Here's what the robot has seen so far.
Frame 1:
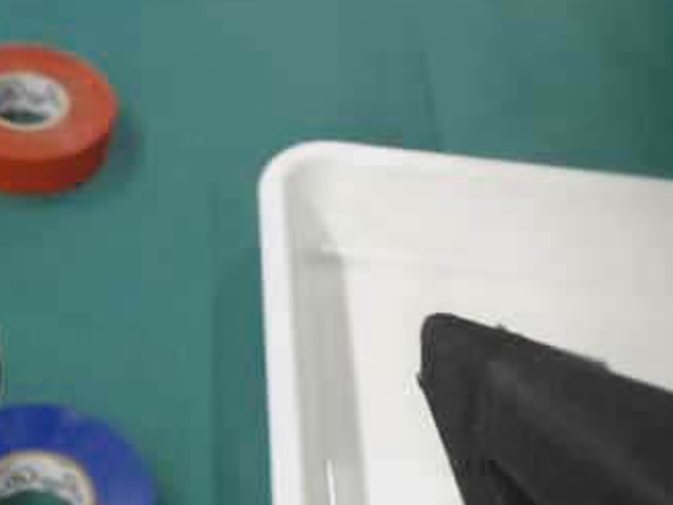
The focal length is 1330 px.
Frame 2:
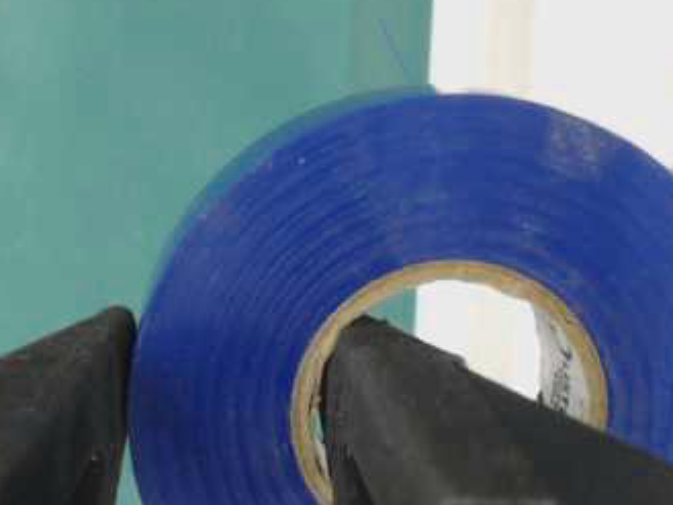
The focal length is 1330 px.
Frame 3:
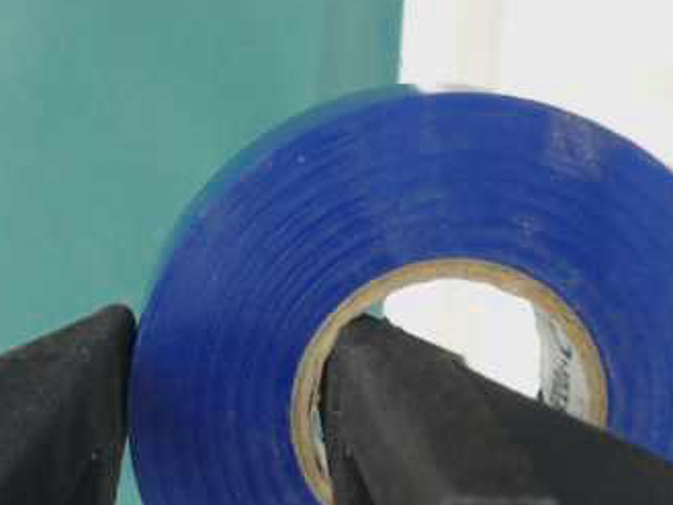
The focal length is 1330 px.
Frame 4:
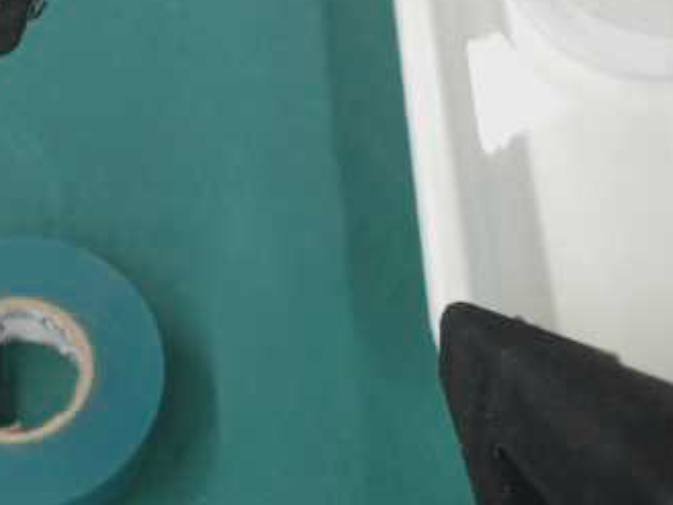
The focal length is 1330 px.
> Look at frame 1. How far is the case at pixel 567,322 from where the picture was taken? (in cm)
Looks like 52.6 centimeters.
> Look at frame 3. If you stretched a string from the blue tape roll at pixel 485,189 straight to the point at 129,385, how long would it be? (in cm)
They're about 4.2 centimeters apart.
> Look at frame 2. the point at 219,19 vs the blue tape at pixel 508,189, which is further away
My answer is the point at 219,19.
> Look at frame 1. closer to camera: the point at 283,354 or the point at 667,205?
That would be the point at 283,354.
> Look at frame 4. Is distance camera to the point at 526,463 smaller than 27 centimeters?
yes
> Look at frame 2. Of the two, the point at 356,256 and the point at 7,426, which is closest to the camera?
The point at 7,426 is closer.
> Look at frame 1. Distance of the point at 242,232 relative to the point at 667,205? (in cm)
16.8 centimeters or so.
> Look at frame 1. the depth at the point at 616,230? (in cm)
It's roughly 53.6 centimeters from the lens.
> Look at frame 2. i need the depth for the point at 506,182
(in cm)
It's about 13.9 centimeters away.
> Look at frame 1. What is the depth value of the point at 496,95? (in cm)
Close to 62.5 centimeters.
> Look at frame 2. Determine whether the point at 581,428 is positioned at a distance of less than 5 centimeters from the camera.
no
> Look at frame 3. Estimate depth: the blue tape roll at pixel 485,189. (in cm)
Looks like 13.9 centimeters.
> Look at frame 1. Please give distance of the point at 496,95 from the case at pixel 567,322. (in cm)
About 14.1 centimeters, straight-line.
